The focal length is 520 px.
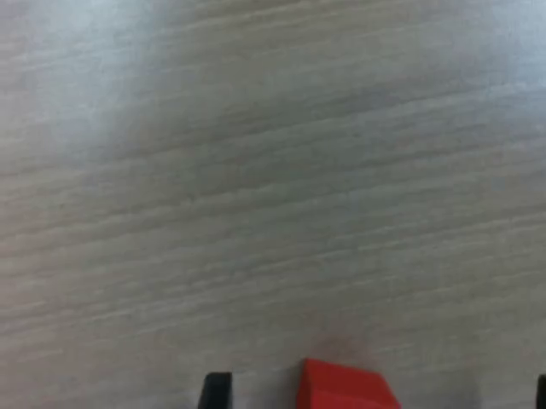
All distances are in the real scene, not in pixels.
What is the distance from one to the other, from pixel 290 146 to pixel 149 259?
0.058 meters

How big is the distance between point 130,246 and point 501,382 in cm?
12.7

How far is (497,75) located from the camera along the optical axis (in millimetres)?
163

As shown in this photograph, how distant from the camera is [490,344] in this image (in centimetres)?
16.9

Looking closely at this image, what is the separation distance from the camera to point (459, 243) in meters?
0.167

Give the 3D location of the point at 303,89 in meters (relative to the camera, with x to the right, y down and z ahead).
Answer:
(0.010, -0.037, 0.164)

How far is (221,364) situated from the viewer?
0.169 metres

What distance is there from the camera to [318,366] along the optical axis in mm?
163

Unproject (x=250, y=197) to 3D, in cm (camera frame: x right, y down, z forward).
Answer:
(-0.7, -0.3, 16.6)

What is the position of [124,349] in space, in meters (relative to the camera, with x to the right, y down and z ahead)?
(-0.047, 0.046, 0.169)

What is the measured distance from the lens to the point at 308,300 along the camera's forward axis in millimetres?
168

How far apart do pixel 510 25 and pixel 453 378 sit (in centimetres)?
11.3

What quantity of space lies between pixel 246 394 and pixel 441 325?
66 millimetres

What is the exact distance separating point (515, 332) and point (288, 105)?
103 mm

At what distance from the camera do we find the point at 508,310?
6.62 inches

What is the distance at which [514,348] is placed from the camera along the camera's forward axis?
16.9 centimetres

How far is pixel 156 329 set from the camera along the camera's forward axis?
0.169 m

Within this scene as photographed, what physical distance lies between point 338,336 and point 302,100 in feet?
0.252
